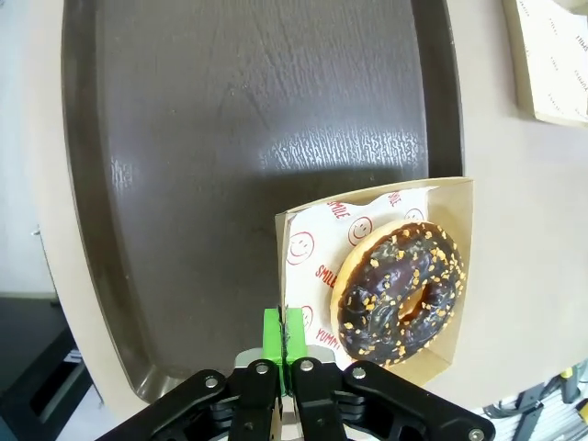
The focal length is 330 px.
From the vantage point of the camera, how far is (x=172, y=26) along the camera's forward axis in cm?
20.6

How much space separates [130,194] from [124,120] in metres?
0.06

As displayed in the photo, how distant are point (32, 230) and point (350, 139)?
137.4 cm

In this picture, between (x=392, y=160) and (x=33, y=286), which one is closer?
(x=392, y=160)

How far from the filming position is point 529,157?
25.0cm

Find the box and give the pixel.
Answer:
(458,207)

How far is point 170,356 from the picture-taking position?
0.27m

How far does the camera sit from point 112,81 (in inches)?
8.40

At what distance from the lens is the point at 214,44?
21.3 centimetres

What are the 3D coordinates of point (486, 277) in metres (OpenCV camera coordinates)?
(0.187, 0.047, 0.275)

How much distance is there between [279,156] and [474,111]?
0.17 metres

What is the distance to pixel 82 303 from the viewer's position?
0.26 metres

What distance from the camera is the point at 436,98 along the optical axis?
22.3cm

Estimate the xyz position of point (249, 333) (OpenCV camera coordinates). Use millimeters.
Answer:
(-33, 89, 270)

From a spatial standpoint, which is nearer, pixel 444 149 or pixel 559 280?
pixel 444 149

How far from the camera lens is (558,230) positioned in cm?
27.0

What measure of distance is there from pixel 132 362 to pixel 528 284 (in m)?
0.40

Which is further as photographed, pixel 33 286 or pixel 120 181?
pixel 33 286
